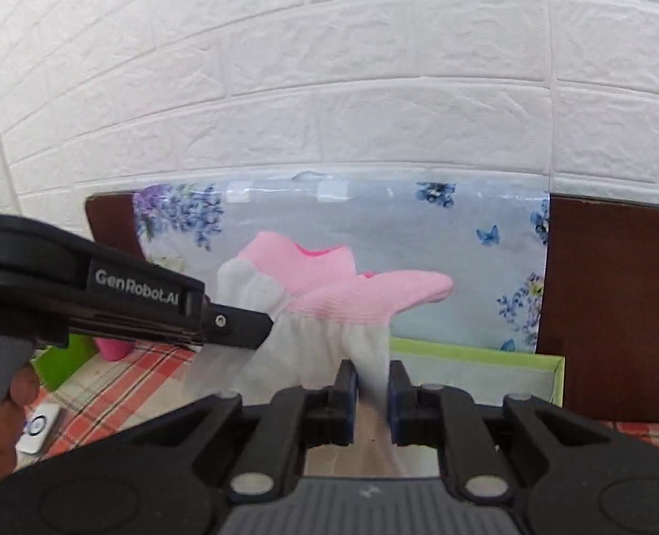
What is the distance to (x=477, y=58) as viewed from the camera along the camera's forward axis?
263 mm

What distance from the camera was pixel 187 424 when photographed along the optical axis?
0.257ft

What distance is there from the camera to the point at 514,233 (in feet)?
0.971

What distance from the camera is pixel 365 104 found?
0.321 meters

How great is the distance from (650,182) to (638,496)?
1.020 ft

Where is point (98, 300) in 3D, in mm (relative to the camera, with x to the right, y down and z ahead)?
(-65, 9, 98)

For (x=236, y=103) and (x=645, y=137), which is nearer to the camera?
(x=645, y=137)

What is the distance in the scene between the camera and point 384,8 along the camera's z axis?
27.0 centimetres

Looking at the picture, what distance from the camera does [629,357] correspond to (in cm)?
29.5

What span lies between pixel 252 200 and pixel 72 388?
45.8 centimetres

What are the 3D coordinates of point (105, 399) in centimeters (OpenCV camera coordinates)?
(-33.9, 19.2, 50.5)

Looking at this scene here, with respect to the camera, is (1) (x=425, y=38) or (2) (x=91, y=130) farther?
(2) (x=91, y=130)

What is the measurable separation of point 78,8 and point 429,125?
51.4 cm

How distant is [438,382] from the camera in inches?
15.44

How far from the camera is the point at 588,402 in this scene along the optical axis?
337 millimetres

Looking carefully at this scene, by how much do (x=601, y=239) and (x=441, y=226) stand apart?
0.450 feet

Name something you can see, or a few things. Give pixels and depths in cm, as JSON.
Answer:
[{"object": "green box", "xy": [475, 361], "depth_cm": 36.0}]

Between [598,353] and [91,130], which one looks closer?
[598,353]
